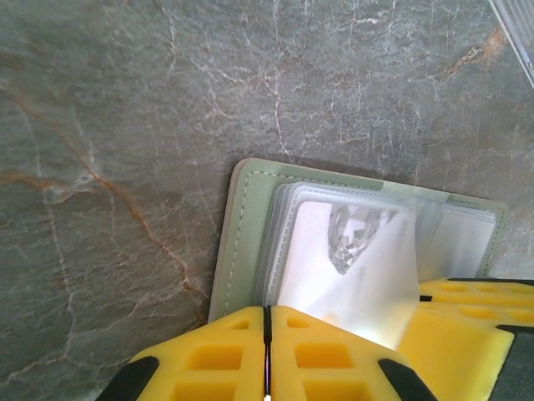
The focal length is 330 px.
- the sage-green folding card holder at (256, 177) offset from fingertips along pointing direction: 0.013 m
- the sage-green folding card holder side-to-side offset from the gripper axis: left 0.003 m
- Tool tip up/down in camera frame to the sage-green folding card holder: up
